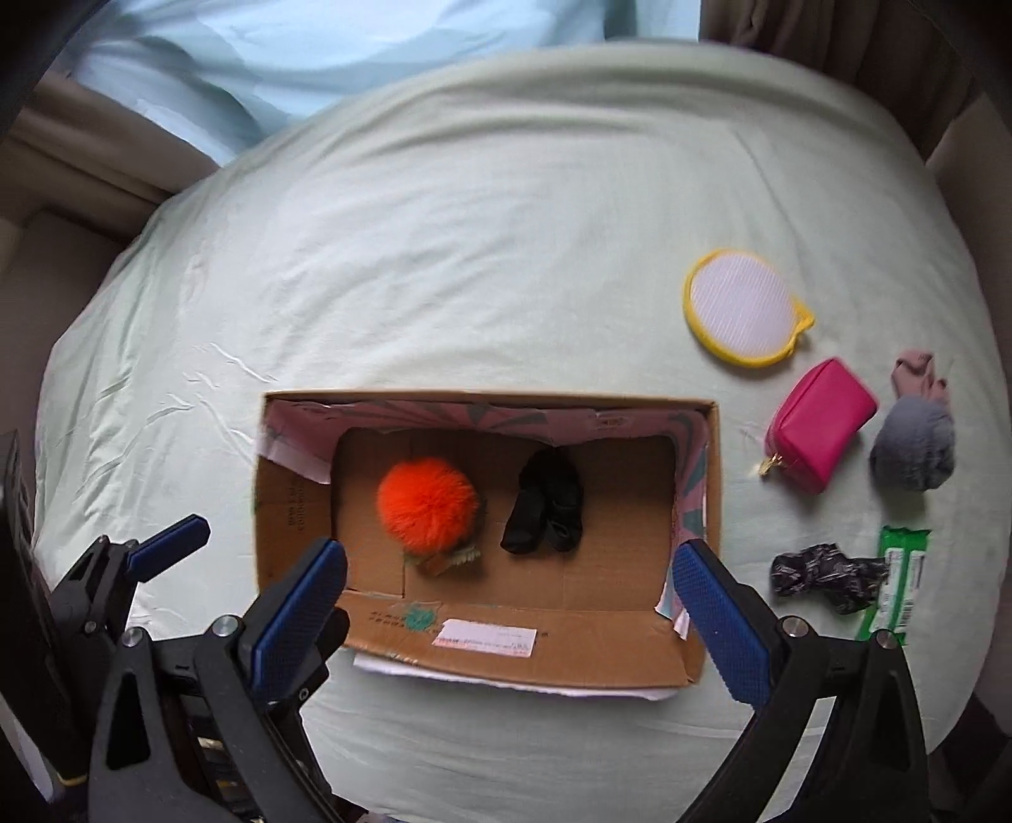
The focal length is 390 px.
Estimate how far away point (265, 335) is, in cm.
35.3
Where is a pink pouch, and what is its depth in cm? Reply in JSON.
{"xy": [819, 424], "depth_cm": 19.8}
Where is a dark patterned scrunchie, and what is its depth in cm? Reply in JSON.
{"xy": [822, 575], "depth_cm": 18.7}
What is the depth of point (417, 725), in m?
0.26
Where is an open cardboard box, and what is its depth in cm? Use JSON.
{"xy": [291, 494], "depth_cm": 25.3}
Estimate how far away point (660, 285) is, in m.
0.27
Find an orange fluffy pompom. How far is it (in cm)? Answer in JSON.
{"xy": [427, 502], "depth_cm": 24.1}
